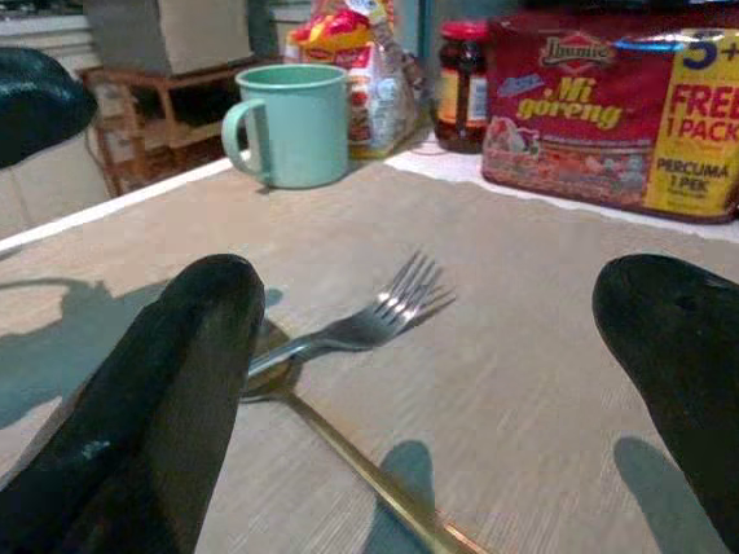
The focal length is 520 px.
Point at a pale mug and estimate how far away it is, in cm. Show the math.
Position in the image: (291, 110)
Opposite edges: (223, 126), (347, 126)
Apparent size = 347 - 223 = 124 px
Actual size: about 9.1 cm
Distance = focal length * actual size / apparent size = 520 * 9.1 / 124 = 38.2 cm
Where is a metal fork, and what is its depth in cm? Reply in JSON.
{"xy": [369, 328], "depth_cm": 24.3}
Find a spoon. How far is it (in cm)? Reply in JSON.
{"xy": [273, 385], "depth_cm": 21.1}
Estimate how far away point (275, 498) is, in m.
0.166
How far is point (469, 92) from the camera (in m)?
0.440
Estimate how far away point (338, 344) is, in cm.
23.1
